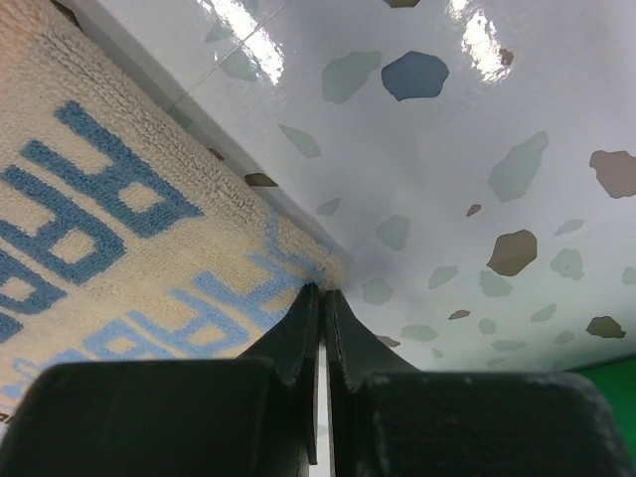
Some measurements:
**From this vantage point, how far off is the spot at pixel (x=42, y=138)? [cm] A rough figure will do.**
Approximately 11 cm.

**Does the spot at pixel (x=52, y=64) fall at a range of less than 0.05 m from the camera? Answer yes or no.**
No.

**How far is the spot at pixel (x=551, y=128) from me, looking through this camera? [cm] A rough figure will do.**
Approximately 10 cm.

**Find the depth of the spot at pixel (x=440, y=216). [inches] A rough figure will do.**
Approximately 5 in.

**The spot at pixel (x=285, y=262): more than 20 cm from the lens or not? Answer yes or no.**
No.

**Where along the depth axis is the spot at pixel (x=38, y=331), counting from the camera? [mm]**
Approximately 167 mm.

